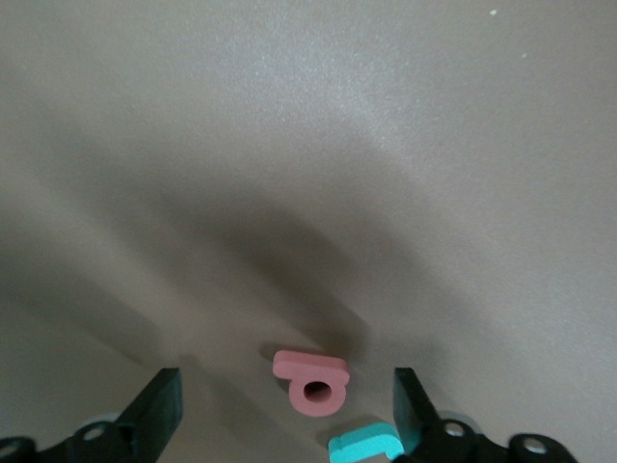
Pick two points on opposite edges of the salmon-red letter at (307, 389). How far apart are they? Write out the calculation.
True size ~ 2.6 cm
Edge pixels: (304, 414), (313, 354)
Size in the image = sqrt((313 - 304)**2 + (414 - 354)**2) = 61 px
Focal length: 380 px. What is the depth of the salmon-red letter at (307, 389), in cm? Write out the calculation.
Distance = focal length * true size / size in the image = 380 * 2.6 / 61 = 16.2 cm
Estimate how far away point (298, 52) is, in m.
0.13
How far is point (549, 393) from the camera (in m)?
0.17
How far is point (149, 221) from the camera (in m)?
0.15
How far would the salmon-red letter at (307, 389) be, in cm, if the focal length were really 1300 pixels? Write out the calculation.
Distance = focal length * true size / size in the image = 1300 * 2.6 / 61 = 55.4 cm
